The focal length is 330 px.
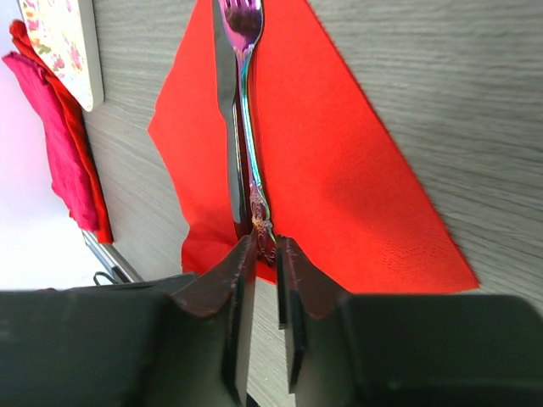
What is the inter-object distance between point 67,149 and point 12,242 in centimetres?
34.4

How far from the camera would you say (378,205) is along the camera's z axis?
152mm

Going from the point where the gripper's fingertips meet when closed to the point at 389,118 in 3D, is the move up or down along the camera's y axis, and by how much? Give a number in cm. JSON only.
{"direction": "up", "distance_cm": 5.3}

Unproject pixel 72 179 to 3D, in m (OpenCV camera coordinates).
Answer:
(-0.313, -0.037, 0.516)

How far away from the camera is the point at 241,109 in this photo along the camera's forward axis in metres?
0.192

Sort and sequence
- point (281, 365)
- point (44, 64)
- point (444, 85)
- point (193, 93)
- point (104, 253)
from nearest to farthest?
1. point (444, 85)
2. point (193, 93)
3. point (281, 365)
4. point (44, 64)
5. point (104, 253)

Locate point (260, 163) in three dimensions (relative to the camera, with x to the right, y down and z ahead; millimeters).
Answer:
(-8, -24, 201)

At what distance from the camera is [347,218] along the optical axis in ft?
0.554

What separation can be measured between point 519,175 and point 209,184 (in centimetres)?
19.9

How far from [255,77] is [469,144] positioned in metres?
0.113

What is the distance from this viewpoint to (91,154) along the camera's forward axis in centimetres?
48.0

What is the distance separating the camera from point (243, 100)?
0.615 feet

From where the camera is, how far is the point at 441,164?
0.125 meters

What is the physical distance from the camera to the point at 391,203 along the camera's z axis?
0.147 m

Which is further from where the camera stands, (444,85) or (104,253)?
(104,253)

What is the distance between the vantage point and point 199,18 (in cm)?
19.9

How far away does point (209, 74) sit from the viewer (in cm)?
21.1

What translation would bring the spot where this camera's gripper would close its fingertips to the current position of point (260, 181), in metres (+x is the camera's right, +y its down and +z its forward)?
(-0.005, -0.031, 0.054)

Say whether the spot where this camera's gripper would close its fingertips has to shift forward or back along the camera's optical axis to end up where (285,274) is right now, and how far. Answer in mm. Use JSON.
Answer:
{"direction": "back", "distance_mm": 53}

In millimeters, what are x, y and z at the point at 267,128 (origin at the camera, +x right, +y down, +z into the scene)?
(-3, -43, 189)

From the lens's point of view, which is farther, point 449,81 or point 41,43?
point 41,43

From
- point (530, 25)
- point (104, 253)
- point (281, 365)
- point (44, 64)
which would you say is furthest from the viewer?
point (104, 253)

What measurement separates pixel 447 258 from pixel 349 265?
0.054m

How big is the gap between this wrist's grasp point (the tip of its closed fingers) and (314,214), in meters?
0.046

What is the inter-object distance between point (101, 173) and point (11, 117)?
26.4cm

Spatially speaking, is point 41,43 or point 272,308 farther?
point 41,43

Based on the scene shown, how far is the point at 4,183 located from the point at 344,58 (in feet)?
2.349
